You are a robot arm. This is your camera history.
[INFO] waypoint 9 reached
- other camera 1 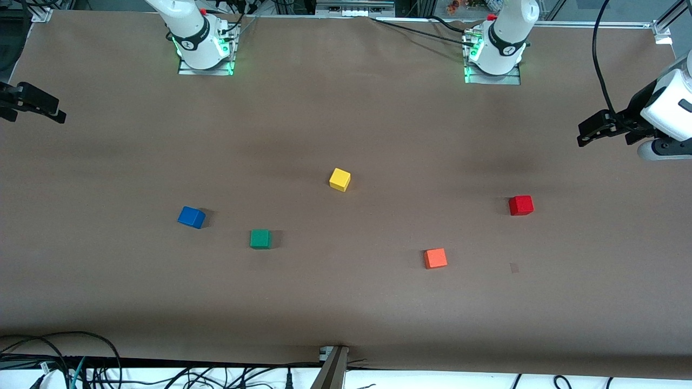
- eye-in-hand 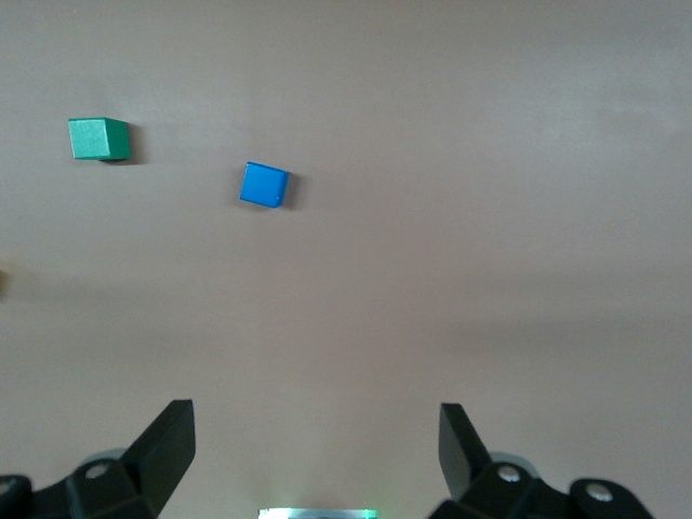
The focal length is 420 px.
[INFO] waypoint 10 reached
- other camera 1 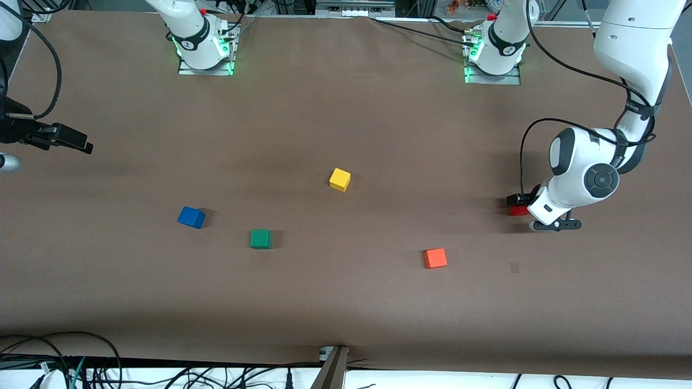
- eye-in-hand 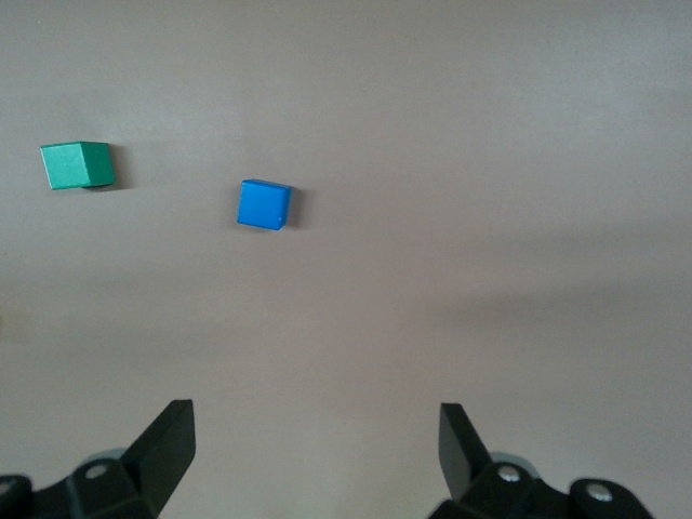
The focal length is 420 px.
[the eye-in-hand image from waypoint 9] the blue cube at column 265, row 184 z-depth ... 53 centimetres
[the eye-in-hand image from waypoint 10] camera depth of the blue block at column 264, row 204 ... 47 centimetres
